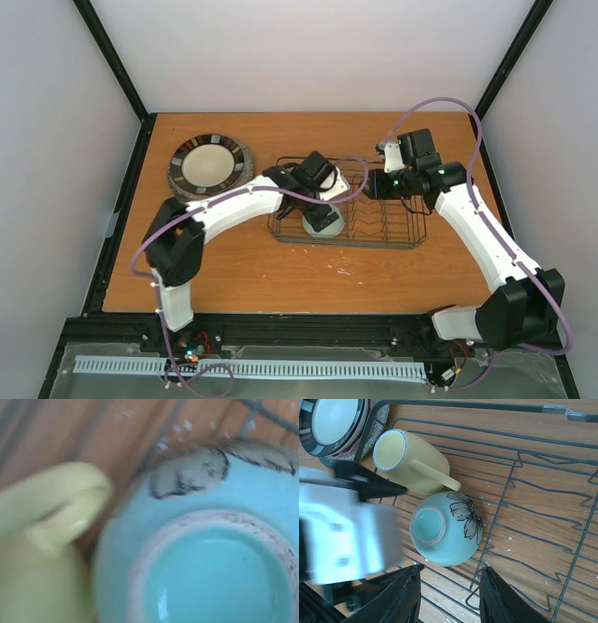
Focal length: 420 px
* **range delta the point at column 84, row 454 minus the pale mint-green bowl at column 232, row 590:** 4.0 inches
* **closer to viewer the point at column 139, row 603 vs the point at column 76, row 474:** the point at column 139, row 603
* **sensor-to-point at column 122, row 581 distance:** 5.4 inches
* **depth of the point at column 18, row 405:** 9.1 inches
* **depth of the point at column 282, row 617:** 4.5 inches
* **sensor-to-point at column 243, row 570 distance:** 4.6 inches
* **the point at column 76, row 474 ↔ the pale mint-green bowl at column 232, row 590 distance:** 2.7 inches
